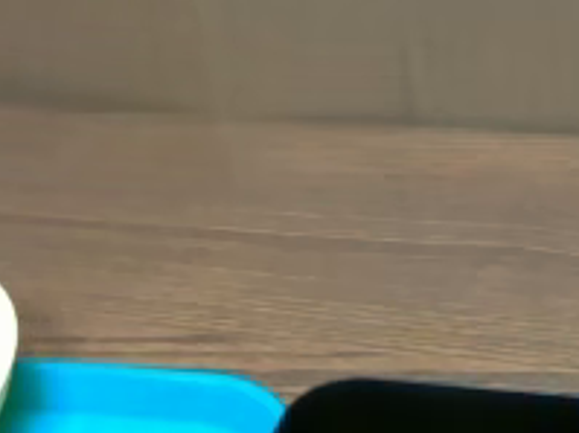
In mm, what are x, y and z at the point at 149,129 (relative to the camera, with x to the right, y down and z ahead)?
(-92, -61, 677)

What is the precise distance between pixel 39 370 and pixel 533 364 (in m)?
0.208

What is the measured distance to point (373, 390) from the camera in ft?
1.124

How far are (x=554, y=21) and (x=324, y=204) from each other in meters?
0.184

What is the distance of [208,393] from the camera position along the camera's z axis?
0.386 m

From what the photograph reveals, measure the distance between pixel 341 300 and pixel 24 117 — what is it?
0.351 meters

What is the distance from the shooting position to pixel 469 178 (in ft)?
1.820

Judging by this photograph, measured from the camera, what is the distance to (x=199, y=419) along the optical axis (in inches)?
15.23

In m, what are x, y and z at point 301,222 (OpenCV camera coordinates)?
(0.009, 0.003, 0.532)

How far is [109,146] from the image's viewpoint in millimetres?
659

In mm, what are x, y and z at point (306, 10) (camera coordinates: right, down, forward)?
(13, -137, 627)

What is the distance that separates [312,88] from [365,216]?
15.6 cm

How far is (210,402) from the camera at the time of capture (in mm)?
385

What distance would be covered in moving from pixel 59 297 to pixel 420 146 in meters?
0.239

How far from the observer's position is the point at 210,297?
477mm

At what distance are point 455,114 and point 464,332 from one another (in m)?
0.237

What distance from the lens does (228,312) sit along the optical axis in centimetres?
46.4

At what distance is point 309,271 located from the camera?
0.487 meters
